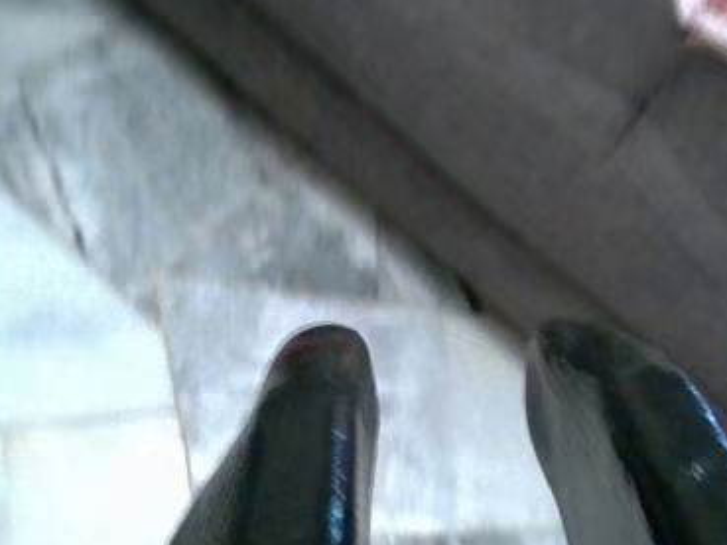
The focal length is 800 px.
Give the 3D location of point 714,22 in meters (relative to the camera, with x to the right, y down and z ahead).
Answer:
(0.355, -0.253, 0.810)

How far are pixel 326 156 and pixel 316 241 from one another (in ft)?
0.348

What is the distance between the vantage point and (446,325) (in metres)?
1.037

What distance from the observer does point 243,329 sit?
0.889m

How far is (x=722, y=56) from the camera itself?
0.814m

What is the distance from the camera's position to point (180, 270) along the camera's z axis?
88.8 centimetres

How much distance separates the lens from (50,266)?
82.9 cm

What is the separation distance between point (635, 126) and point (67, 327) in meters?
0.598

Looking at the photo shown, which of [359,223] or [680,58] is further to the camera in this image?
[359,223]

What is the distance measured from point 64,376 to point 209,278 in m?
0.195

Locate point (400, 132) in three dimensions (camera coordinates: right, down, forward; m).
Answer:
(0.041, -0.155, 0.892)

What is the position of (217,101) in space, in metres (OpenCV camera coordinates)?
(-0.189, -0.220, 1.032)

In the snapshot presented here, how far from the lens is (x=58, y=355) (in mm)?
790

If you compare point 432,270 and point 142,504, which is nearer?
point 142,504

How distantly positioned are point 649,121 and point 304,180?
1.451ft

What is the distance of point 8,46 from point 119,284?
1.046 ft

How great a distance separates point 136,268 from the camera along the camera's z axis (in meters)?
0.866

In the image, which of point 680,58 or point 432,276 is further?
point 432,276

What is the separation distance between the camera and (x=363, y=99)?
894 mm

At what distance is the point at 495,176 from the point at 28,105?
1.728ft

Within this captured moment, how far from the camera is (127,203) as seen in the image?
2.947 feet
